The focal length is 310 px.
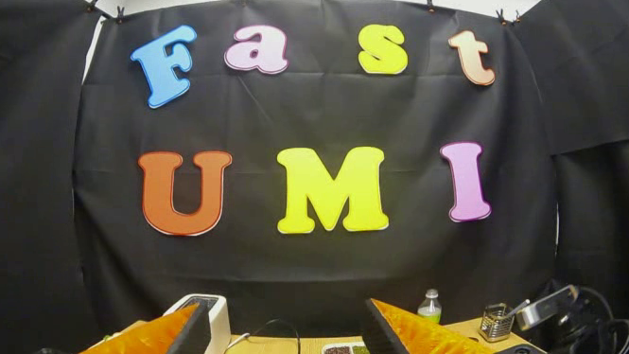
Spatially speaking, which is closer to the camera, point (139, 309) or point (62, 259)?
point (62, 259)

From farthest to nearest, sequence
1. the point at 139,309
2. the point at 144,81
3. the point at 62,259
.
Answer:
the point at 144,81 > the point at 139,309 > the point at 62,259

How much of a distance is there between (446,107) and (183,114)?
0.920m

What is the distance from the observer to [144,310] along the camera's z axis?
0.810 meters

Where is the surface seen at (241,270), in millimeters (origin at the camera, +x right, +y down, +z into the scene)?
(-221, 328, 874)

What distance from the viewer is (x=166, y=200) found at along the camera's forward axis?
2.890ft

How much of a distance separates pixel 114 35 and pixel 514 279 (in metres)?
1.866

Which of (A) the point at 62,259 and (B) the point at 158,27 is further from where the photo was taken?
(B) the point at 158,27

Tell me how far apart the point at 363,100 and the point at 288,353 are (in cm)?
90.6

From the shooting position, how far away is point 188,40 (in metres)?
0.970

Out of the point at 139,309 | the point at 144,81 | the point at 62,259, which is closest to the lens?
the point at 62,259

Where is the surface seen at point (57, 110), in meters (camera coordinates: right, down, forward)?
(-0.854, -0.256, 0.715)

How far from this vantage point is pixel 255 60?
98.6cm

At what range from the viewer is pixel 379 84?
3.278 ft

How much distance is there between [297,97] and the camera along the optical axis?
982 millimetres

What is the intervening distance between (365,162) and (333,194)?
6.22 inches

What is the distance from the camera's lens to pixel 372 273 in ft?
2.934

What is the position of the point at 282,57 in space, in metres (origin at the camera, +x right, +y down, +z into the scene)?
(-0.109, -0.484, 0.997)

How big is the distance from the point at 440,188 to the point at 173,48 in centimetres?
111.5

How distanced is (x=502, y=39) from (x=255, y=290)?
5.057 feet

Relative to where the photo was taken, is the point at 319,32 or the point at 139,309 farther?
the point at 319,32

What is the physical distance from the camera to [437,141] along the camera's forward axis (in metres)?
0.973

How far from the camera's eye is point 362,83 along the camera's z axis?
99.7 centimetres
